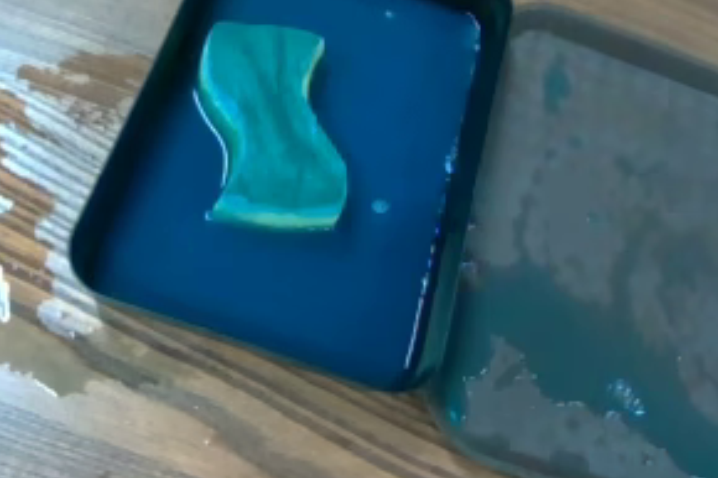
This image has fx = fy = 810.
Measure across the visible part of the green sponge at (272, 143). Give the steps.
Real size ≈ 11.6 cm
Endpoints: (260, 26), (282, 228)
Size in the image = √((282 − 260)² + (228 − 26)²) = 203 px
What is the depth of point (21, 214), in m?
0.411
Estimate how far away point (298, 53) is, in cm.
45.4
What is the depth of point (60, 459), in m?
0.369
